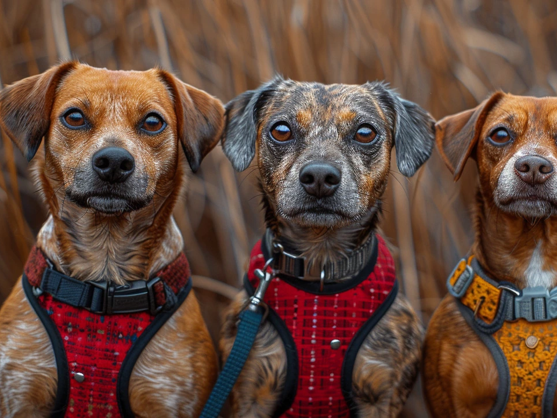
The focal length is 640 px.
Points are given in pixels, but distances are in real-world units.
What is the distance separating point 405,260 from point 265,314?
144 centimetres

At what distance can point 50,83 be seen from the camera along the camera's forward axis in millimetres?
2937

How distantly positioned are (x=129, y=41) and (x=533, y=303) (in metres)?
3.03

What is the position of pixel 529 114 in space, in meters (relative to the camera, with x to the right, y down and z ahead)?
(1.18, -0.45, 2.94)

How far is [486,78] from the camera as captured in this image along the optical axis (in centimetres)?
436

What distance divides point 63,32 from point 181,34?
72cm

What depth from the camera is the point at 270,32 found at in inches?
168

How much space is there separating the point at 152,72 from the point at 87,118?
450 mm

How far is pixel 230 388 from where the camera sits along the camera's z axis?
9.07ft

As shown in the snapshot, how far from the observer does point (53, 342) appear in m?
2.77

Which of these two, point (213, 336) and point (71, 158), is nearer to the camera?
point (71, 158)

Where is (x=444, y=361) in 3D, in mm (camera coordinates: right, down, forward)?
(764, 702, 2894)

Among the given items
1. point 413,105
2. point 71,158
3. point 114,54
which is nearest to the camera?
point 71,158

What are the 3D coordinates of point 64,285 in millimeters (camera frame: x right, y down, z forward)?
(-925, 330, 2803)

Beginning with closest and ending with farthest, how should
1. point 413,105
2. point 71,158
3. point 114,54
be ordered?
point 71,158
point 413,105
point 114,54

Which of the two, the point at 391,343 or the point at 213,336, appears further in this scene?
the point at 213,336

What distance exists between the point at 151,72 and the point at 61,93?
0.43 m

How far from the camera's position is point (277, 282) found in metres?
3.01

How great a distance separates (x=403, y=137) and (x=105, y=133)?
4.67 feet

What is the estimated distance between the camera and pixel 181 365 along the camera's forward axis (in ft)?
9.21

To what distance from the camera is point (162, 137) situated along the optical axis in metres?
2.92

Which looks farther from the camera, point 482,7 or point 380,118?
point 482,7

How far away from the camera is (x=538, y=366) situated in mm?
2738
